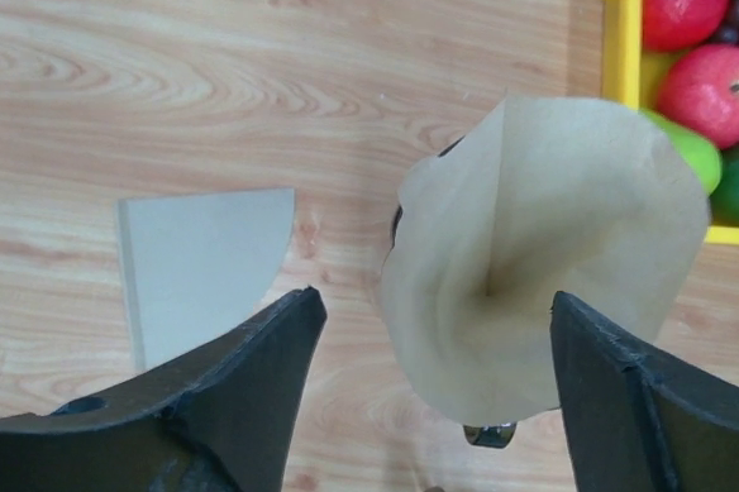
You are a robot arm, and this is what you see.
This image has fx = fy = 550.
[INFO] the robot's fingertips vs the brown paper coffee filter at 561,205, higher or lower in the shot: Lower.
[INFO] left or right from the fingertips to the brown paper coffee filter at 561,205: Right.
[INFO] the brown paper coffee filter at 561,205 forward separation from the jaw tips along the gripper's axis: 2 in.
